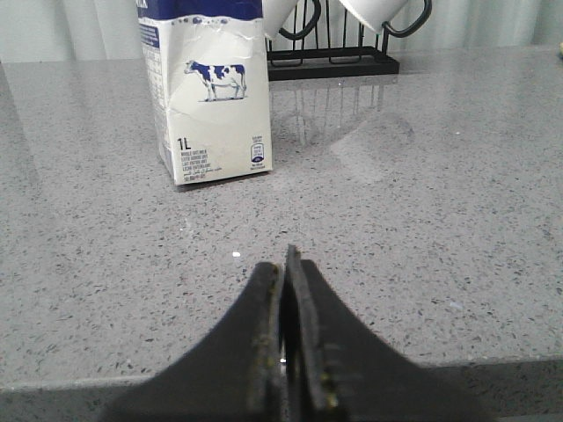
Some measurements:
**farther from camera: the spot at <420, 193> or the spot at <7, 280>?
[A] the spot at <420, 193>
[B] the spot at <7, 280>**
A

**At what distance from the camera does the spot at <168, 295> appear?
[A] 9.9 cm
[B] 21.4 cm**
B

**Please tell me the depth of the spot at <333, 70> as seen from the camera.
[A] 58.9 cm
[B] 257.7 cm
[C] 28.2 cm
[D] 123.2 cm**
A

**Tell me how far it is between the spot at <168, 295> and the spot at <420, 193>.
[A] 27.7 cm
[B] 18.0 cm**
B

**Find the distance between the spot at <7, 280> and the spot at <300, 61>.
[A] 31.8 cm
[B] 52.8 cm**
B

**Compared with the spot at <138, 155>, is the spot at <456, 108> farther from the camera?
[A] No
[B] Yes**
B

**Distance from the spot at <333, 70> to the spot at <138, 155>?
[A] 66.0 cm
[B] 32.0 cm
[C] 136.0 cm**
B

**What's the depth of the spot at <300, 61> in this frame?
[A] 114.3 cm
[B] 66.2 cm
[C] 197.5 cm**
B

